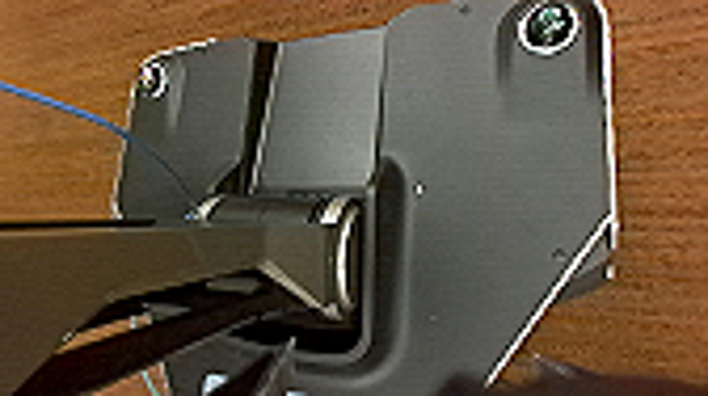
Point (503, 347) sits 36.0 centimeters from the camera.
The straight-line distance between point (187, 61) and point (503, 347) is 57.5 centimeters.
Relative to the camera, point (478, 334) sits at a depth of 36.8 centimeters.
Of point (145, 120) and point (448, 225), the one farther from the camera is point (145, 120).
